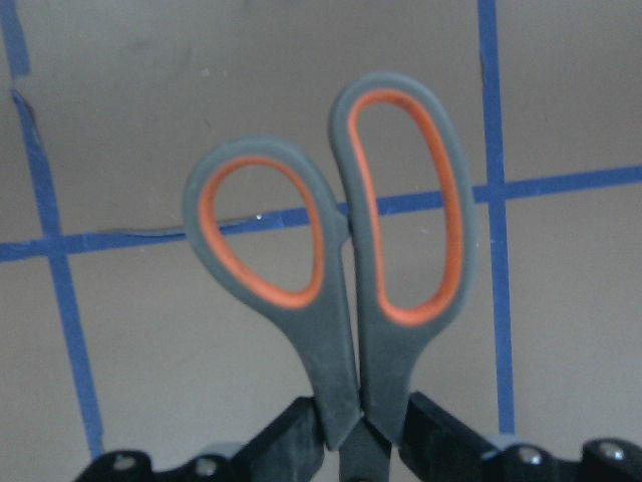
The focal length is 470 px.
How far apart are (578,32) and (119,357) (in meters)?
0.304

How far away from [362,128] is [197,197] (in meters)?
0.094

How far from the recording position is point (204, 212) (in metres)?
0.197

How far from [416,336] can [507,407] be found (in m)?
0.178

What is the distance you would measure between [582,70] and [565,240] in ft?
0.307

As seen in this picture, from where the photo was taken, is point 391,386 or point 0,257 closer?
point 391,386

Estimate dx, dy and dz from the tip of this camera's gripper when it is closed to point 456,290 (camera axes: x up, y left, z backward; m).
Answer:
(0.031, -0.062, -0.097)

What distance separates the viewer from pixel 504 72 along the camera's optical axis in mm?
249

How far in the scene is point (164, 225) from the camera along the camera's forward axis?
0.245 m

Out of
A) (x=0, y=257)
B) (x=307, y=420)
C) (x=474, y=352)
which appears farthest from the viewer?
(x=474, y=352)

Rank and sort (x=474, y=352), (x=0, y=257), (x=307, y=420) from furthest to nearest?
(x=474, y=352) → (x=0, y=257) → (x=307, y=420)

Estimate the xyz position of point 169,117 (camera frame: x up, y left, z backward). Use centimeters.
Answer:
(6.4, 7.8, -23.7)

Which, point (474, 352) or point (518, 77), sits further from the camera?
point (474, 352)

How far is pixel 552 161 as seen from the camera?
25.9 cm

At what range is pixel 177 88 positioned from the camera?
0.772 feet

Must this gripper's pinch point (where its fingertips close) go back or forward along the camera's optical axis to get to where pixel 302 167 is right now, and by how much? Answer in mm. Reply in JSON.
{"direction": "forward", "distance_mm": 65}

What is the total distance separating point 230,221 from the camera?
247 millimetres

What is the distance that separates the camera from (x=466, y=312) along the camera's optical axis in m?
0.268

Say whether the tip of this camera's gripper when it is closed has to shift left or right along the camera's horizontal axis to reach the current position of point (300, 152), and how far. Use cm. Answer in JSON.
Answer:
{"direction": "left", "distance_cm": 2.2}

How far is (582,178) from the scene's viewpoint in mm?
262

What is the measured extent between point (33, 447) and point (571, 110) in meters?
0.351

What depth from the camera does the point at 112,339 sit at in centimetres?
25.2

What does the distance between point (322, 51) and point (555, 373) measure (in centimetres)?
22.9

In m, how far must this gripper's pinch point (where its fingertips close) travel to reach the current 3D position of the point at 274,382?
0.112

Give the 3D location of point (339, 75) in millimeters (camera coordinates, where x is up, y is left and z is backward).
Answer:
(87, -9, -242)

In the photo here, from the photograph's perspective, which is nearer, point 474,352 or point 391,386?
point 391,386

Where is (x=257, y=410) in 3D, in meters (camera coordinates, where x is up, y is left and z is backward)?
(-0.095, 0.037, -0.265)
